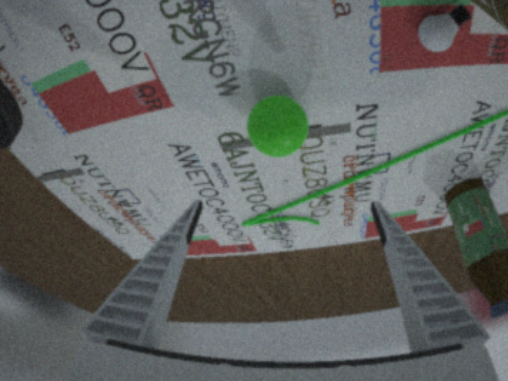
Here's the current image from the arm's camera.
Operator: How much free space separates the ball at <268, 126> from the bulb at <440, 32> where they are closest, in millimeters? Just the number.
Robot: 91
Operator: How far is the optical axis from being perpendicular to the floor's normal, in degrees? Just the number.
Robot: 35
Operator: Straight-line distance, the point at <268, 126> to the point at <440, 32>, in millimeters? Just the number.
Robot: 122
